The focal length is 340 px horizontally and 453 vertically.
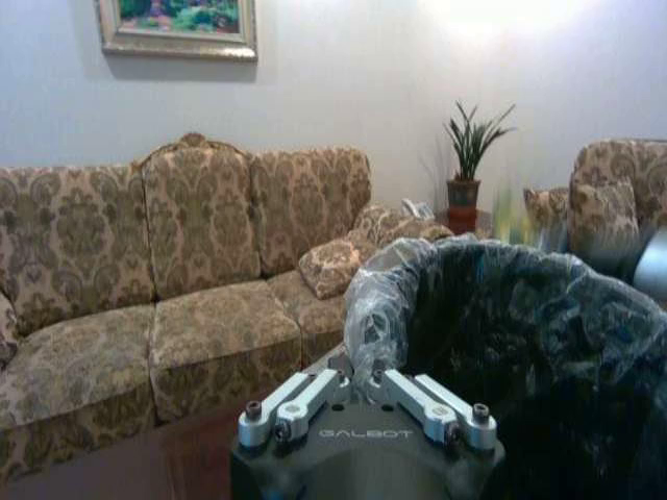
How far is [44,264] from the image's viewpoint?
1493mm

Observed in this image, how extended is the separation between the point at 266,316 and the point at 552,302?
1301 millimetres

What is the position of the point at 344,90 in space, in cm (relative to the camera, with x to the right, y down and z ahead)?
(6.7, -84.5, 235.4)

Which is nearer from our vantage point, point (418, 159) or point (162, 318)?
point (162, 318)

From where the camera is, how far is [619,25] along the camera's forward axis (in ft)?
7.05

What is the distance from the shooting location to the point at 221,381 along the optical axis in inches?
50.04

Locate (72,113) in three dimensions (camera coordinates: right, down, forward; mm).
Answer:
(-1336, -531, 1726)

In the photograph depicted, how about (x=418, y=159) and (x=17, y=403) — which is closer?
(x=17, y=403)

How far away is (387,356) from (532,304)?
0.531 feet

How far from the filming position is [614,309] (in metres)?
0.25

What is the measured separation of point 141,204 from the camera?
1.67 metres

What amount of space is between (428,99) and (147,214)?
2100 mm

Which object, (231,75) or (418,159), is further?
(418,159)

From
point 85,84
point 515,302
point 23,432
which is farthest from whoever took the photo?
point 85,84

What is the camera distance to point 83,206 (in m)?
1.56

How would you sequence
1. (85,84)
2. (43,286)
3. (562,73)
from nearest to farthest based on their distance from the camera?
(43,286) → (85,84) → (562,73)

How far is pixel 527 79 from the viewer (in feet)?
9.08

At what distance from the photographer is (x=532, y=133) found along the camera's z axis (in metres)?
2.80

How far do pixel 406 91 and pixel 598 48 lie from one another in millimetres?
1283

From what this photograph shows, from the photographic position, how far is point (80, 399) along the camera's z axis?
1.10 metres

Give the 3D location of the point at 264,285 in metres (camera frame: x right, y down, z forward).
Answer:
(-0.385, 0.138, 1.849)

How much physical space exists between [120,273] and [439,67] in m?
2.44

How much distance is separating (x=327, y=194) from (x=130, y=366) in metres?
1.22
